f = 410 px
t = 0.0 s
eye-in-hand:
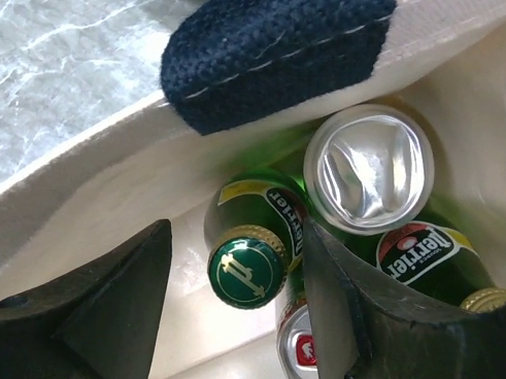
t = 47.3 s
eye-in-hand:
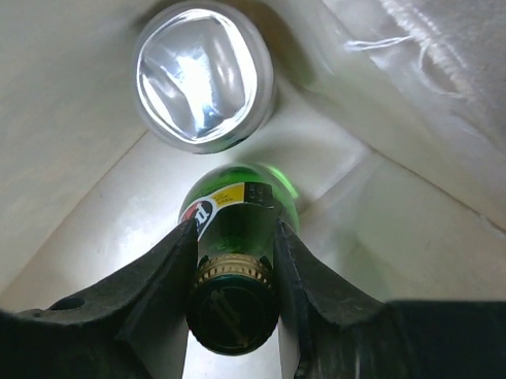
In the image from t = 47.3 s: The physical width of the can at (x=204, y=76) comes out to 5.1 centimeters.
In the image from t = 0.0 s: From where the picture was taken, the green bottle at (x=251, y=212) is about 18.5 centimeters away.
